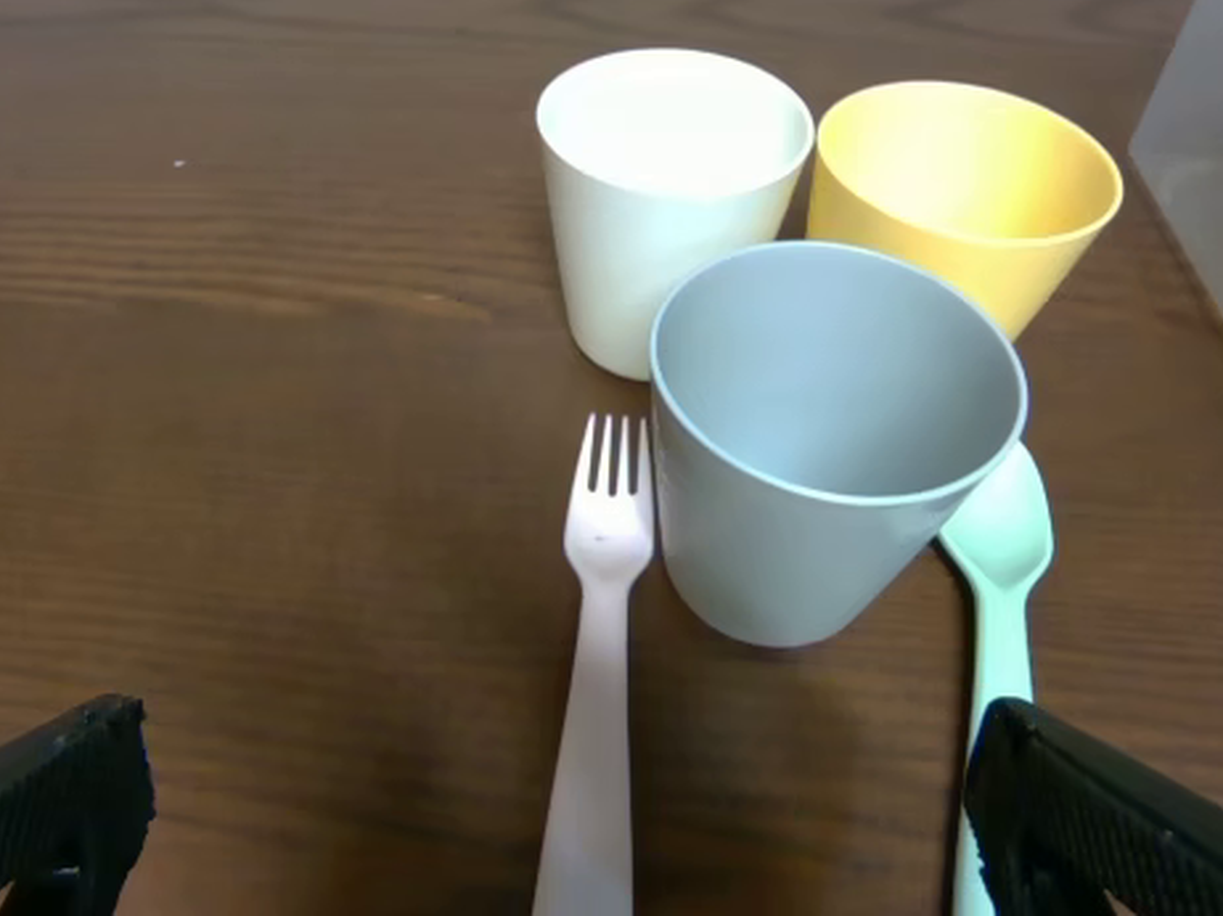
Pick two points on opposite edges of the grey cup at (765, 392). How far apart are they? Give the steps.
Actual size ≈ 7.4 cm
Opposite edges: (667, 299), (925, 543)
Size in pixels = √((925 − 667)² + (543 − 299)²) = 355 px
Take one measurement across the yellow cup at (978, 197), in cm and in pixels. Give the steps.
Actual size ≈ 7.5 cm
Opposite edges: (821, 120), (1083, 249)
Size in pixels = √((1083 − 821)² + (249 − 120)²) = 292 px
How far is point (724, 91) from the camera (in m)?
0.26
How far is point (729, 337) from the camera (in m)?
0.21
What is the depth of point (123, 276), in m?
0.33
